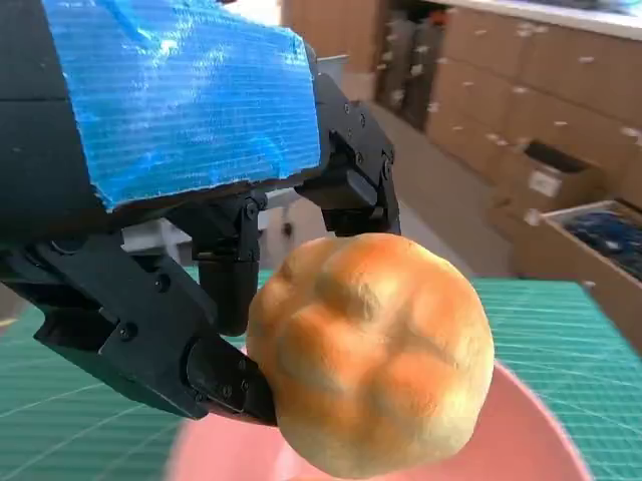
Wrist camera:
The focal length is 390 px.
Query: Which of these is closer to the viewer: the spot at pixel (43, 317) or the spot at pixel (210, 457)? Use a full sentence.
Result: Of the spot at pixel (43, 317) and the spot at pixel (210, 457), nearest the camera position is the spot at pixel (210, 457).
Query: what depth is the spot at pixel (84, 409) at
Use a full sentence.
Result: The estimated depth of the spot at pixel (84, 409) from the camera is 29.4 cm.
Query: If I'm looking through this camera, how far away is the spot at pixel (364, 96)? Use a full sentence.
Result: The z-distance from the camera to the spot at pixel (364, 96) is 332.8 cm.
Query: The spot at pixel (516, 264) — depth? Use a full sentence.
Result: In this image, the depth of the spot at pixel (516, 264) is roughly 158.2 cm.
